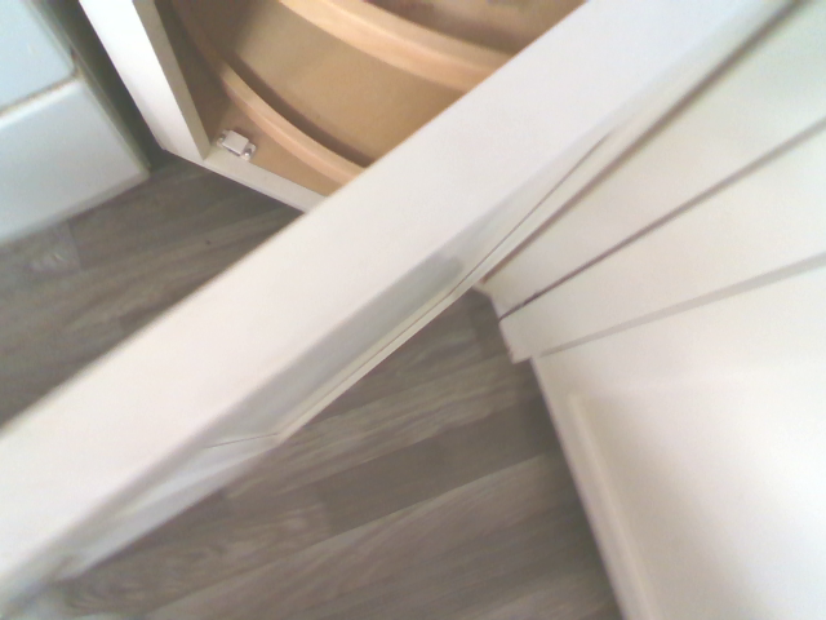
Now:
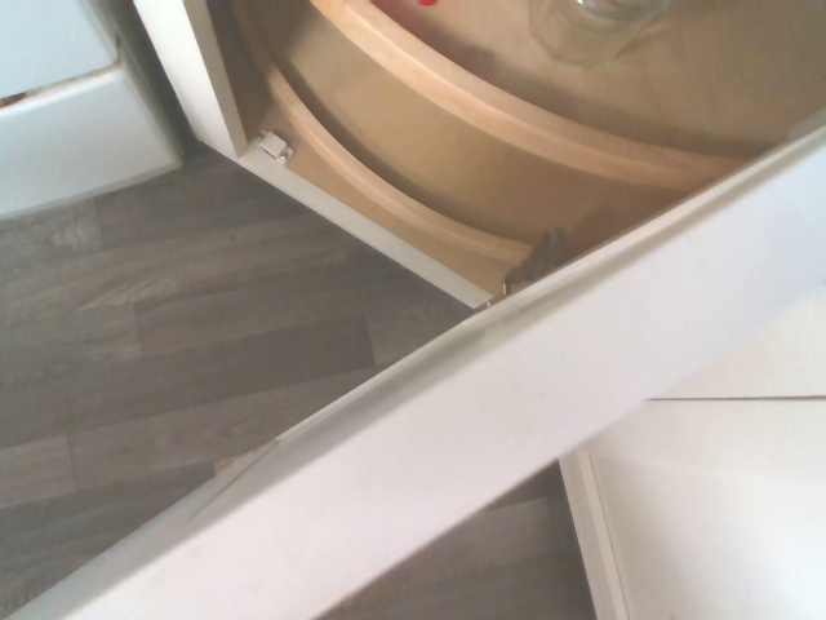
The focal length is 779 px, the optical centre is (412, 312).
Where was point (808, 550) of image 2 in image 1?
[791, 426]
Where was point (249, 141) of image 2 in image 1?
[212, 142]
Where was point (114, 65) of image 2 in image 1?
[71, 76]
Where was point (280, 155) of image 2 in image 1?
[244, 152]
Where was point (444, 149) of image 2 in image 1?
[401, 124]
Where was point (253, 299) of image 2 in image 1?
hidden
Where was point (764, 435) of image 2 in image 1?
[735, 326]
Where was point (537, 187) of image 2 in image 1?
hidden
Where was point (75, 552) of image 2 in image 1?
[93, 567]
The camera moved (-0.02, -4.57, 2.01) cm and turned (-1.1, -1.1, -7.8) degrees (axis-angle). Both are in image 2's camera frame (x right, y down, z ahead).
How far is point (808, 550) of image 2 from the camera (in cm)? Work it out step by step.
Match in image 1: (791, 426)
Lens distortion: small
Without the rotation = (791, 426) rotated by (1.1, 1.1, 7.8) degrees = (790, 463)
Disparity in y = 463 - 550 = -87 px
Pixels from centre = 463 - 312 = 151 px
Depth = (focal length * move down - pixels from centre * move ahead) / disparity = (779 * (-4.57) - 151 * 2.01) / (-87) = (-3560.03 - 303.51) / (-87) = -3863.54 / (-87) = 44.4 cm
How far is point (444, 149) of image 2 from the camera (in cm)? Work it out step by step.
Match in image 1: (401, 124)
Lens distortion: small
Without the rotation = (401, 124) rotated by (1.1, 1.1, 7.8) degrees = (443, 109)
Disparity in y = 109 - 149 = -40 px
Pixels from centre = 109 - 312 = -203 px
Depth = (focal length * move down - pixels from centre * move ahead) / disparity = (779 * (-4.57) - (-203) * 2.01) / (-40) = (-3560.03 - (-408.03)) / (-40) = -3152 / (-40) = 78.8 cm
